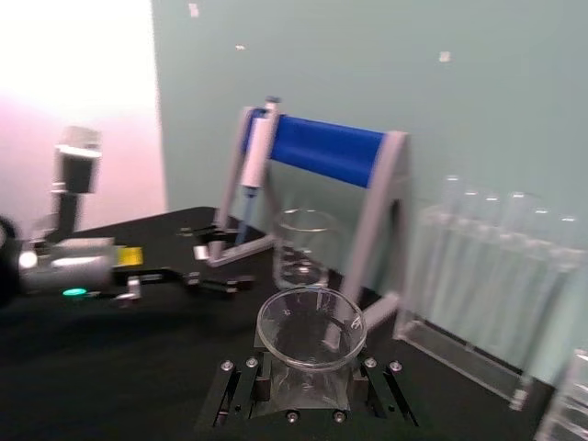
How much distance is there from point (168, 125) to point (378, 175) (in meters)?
0.784

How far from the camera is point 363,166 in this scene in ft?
1.457

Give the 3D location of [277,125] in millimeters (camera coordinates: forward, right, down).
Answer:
(541, -22, -143)

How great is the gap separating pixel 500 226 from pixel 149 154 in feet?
3.150

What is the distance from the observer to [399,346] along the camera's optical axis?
1.571 ft

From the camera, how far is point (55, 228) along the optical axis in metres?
0.327

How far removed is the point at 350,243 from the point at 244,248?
20.1cm

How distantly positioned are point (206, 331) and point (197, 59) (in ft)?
2.093

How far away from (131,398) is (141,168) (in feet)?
2.676

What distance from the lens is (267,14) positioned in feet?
2.101

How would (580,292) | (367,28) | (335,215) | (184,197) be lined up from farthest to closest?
(184,197) → (335,215) → (367,28) → (580,292)

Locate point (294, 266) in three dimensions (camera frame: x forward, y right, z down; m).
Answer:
(0.565, 0.004, 0.072)

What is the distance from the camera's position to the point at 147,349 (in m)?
0.448

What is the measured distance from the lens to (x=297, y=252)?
0.551 metres

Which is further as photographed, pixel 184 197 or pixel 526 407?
pixel 184 197

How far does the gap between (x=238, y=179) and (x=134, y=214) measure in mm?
641

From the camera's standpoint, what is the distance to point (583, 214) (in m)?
0.374

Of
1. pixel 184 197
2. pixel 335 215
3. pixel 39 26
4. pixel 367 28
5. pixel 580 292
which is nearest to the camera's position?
pixel 580 292

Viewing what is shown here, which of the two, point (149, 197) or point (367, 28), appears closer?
point (367, 28)

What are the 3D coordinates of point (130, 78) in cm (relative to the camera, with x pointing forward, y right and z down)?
(96.1, -43.1, -38.1)

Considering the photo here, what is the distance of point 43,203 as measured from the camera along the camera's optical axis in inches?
36.78

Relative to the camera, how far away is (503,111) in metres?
0.407
